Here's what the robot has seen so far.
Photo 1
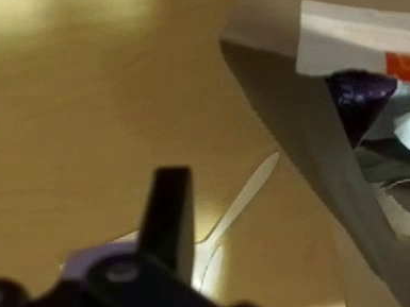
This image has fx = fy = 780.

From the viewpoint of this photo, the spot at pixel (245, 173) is 61.2 cm away.
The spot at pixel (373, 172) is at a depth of 40.0 cm.
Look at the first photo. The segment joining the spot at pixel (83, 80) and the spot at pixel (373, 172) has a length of 27.3 cm.
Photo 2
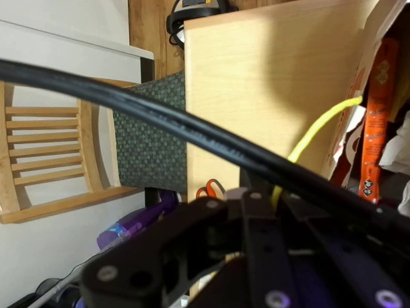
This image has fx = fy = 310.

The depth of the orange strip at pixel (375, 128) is 38.6 cm.
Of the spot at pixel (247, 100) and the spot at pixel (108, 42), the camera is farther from the spot at pixel (108, 42).
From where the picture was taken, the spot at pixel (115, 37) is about 156.1 cm away.
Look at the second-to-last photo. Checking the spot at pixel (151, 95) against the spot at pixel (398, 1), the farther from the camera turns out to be the spot at pixel (151, 95).
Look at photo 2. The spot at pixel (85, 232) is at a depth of 128.1 cm.
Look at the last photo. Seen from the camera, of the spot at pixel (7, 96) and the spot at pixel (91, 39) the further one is the spot at pixel (91, 39).
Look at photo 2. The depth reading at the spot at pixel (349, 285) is 7.7 cm.
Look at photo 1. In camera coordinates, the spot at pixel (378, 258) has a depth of 22.9 cm.
